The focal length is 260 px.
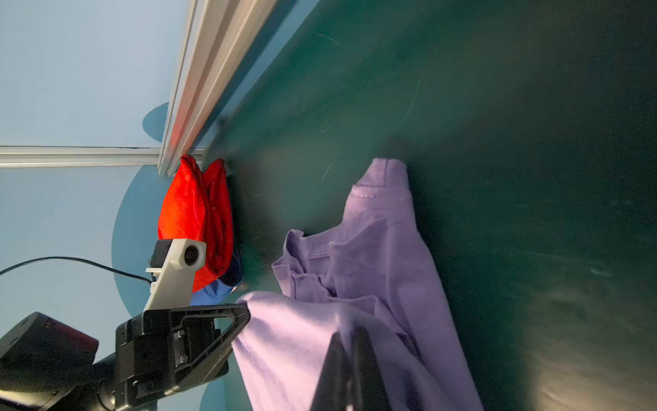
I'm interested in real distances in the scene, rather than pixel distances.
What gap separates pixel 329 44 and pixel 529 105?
5.83 inches

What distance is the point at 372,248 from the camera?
0.152 meters

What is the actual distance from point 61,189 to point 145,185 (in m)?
0.142

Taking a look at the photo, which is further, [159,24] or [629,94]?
[159,24]

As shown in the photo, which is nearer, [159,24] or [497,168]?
[497,168]

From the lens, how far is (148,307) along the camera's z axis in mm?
251

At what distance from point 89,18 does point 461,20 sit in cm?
33.3

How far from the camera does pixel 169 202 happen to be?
483mm

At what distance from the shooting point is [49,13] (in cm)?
24.5

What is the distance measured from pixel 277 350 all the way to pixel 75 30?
1.133ft

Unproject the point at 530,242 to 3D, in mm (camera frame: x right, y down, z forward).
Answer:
(82, 14, 102)

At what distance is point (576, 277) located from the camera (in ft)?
0.298

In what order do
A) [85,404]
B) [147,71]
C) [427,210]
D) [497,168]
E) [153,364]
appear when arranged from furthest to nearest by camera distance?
[147,71] > [85,404] > [153,364] > [427,210] > [497,168]

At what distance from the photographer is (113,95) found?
1.245 ft

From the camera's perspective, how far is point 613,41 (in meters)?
0.076

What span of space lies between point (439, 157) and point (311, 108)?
132 mm

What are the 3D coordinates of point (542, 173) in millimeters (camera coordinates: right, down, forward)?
(83, -12, 96)

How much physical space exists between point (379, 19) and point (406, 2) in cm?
2.1

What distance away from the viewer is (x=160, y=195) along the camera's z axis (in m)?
0.670

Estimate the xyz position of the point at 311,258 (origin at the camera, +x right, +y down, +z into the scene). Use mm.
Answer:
(-13, 41, 223)

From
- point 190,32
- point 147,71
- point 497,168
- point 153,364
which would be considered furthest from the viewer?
point 147,71

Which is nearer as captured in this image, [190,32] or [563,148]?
[563,148]

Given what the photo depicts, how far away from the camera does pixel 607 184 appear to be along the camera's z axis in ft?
0.267
